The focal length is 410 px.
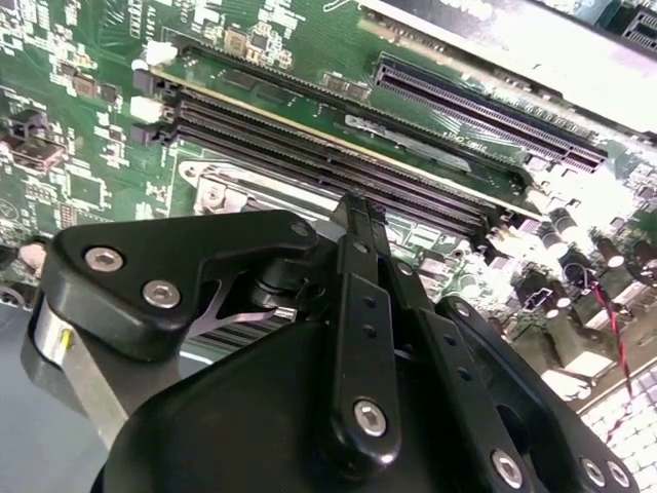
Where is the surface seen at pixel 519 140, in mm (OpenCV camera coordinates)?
(69, -37, 144)

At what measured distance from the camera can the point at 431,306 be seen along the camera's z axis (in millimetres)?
111

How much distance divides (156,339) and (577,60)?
90 mm

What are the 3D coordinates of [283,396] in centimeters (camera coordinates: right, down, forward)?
(-0.7, 2.5, 6.8)

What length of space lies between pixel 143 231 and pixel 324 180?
0.094m

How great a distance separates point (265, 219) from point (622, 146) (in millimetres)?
139

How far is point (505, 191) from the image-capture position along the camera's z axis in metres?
0.142

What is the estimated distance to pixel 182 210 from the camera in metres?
0.188

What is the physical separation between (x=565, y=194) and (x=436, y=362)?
122mm

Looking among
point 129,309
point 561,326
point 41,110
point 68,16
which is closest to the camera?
point 129,309

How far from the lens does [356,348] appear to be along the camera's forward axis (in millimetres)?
75

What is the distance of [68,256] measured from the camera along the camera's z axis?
0.225 ft

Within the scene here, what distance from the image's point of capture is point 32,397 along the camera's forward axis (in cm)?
19.8

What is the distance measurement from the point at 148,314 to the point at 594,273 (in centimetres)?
17.9

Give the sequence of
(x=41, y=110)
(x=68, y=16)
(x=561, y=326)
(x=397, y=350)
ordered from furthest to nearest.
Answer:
1. (x=561, y=326)
2. (x=41, y=110)
3. (x=68, y=16)
4. (x=397, y=350)

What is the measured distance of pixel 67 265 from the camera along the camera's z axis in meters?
0.068

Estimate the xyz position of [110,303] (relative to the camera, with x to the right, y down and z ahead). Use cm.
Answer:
(-3.5, 1.0, 6.6)

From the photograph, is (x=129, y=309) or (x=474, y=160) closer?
(x=129, y=309)

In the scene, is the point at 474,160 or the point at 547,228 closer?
the point at 474,160

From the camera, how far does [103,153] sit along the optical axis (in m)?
0.173

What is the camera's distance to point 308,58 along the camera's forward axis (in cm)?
14.3

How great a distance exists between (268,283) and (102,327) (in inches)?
1.76

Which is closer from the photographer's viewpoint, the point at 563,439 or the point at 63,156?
the point at 563,439
